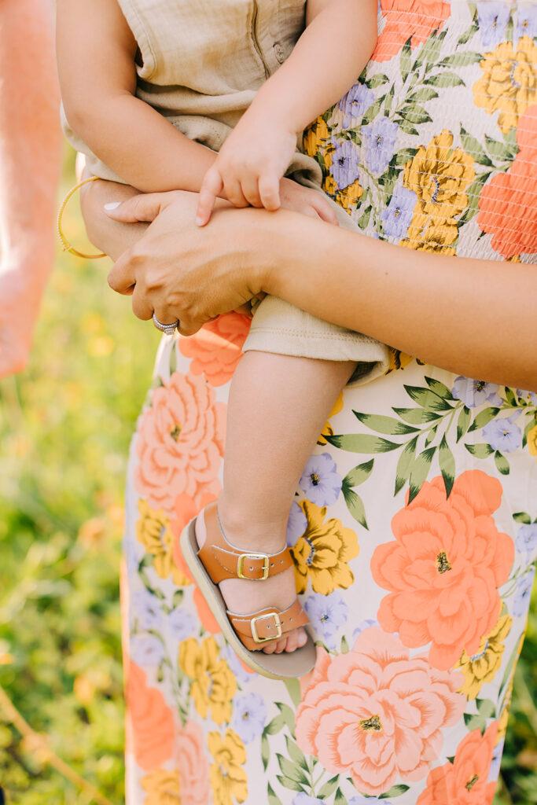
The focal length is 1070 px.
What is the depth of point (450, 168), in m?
0.62
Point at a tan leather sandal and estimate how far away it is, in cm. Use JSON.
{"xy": [253, 623], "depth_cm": 66.6}
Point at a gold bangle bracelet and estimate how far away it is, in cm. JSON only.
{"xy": [60, 229], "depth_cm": 73.4}
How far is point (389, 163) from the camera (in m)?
0.63
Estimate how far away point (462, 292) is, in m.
0.60
